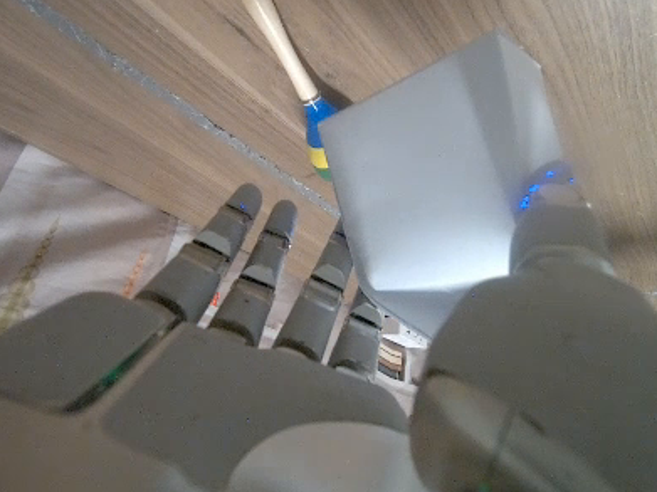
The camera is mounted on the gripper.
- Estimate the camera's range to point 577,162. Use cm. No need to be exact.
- That's 35 centimeters.
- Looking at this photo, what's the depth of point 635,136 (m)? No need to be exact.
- The depth is 0.31 meters.
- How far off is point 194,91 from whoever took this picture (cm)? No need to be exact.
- The depth is 36 centimeters.
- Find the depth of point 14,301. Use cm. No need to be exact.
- Roughly 45 centimeters.
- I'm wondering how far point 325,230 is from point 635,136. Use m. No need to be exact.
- About 0.38 meters, straight-line.
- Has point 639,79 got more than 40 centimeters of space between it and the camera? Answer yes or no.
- No
